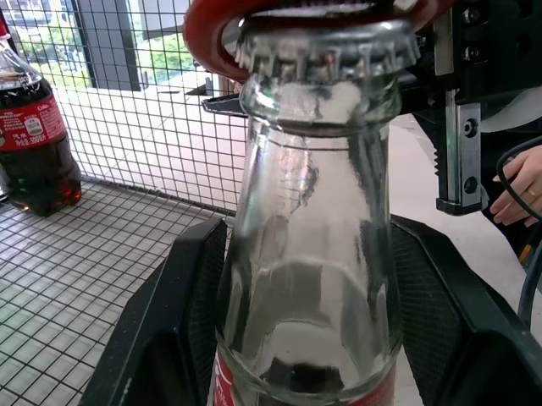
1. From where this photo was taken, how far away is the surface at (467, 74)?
I'd say 10.2 cm.
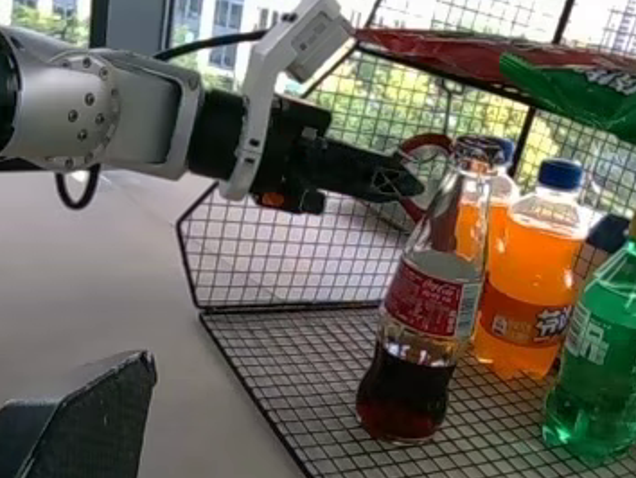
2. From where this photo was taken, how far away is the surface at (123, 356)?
I'd say 9.7 cm.
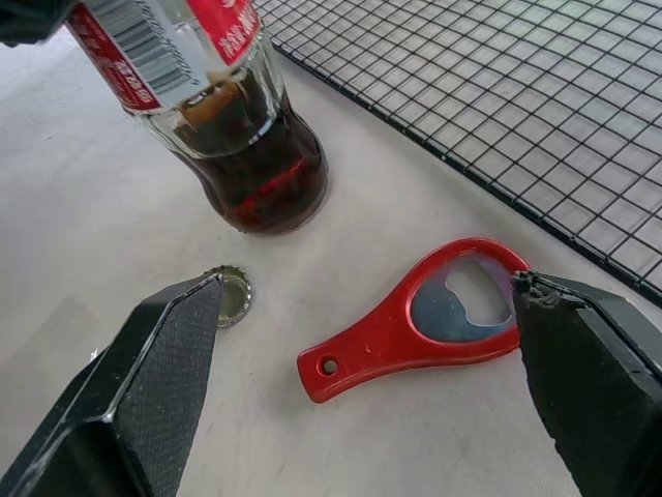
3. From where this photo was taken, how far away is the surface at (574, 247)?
I'd say 14.8 cm.
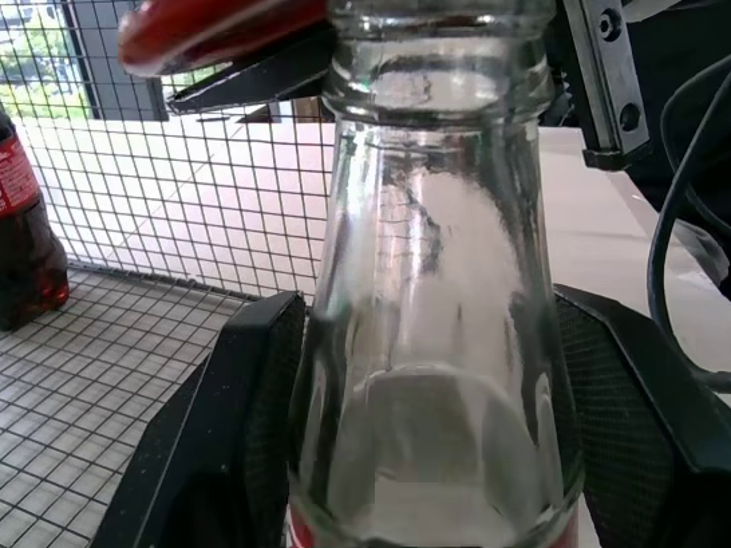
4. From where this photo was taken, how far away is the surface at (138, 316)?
I'd say 30.6 cm.
